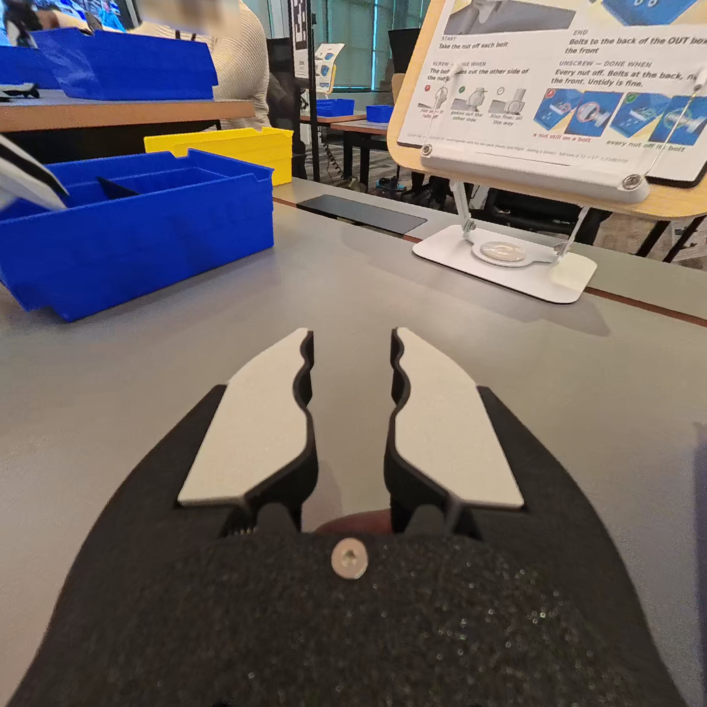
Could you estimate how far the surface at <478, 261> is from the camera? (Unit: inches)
16.6 inches

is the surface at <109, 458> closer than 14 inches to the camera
yes

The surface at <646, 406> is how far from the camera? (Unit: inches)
9.4 inches

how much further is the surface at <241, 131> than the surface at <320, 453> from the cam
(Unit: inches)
18.6 inches

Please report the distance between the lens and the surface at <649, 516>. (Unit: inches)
7.0 inches

